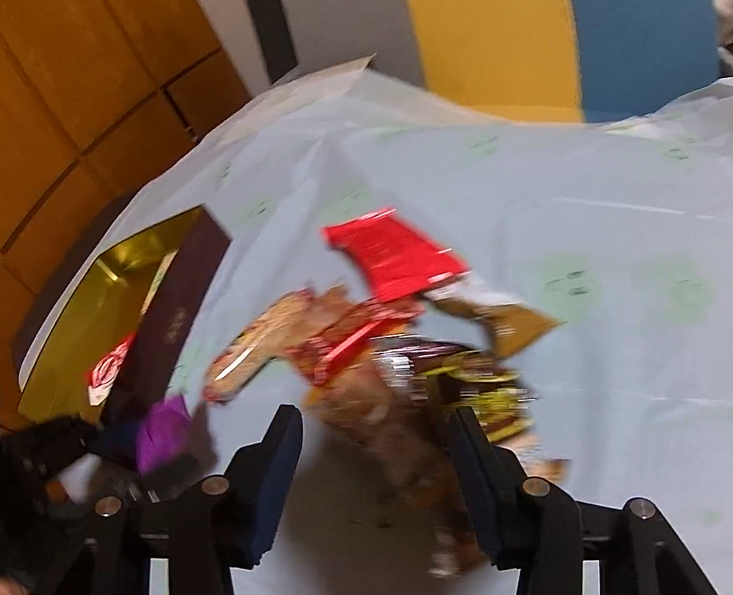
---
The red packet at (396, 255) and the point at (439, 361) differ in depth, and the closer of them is the point at (439, 361).
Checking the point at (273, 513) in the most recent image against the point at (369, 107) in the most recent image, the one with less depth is the point at (273, 513) in the most recent image.
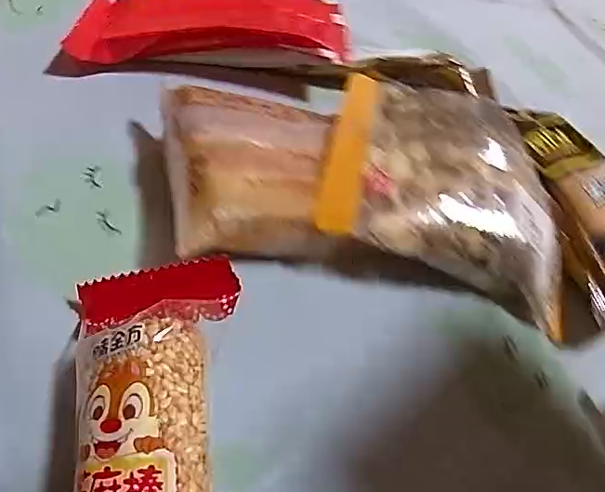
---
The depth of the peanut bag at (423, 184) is 17.5 cm.
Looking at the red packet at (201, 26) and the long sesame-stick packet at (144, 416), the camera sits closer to the long sesame-stick packet.
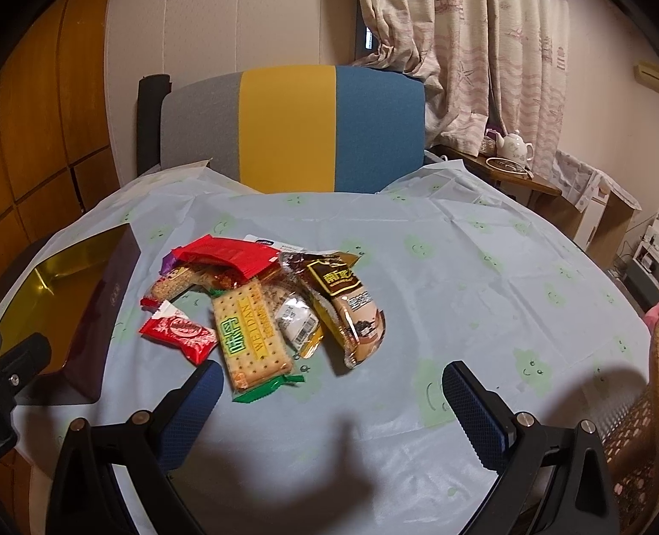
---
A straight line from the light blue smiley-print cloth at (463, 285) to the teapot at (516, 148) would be 101.9 cm long.
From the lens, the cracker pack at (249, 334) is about 19.7 cm away.
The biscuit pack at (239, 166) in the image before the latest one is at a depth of 16.8 cm.
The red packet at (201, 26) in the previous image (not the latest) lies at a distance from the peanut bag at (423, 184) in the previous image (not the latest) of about 11.1 cm.
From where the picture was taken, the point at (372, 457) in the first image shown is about 20.2 cm away.
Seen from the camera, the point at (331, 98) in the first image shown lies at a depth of 59.2 cm.
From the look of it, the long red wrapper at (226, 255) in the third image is 24.5 cm from the camera.
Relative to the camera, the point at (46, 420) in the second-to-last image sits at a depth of 12.4 cm.
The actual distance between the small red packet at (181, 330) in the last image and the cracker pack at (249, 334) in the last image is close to 7.5 cm.
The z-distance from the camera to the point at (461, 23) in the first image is 67.6 cm.
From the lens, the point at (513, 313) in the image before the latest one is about 18.8 cm away.
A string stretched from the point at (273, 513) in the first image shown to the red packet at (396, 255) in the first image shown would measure 20.0 cm.
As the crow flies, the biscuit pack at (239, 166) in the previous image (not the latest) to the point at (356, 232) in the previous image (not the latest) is 3.9 cm.
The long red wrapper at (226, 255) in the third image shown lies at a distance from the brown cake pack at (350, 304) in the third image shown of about 13.0 cm.
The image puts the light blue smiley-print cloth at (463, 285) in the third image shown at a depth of 30.8 cm.
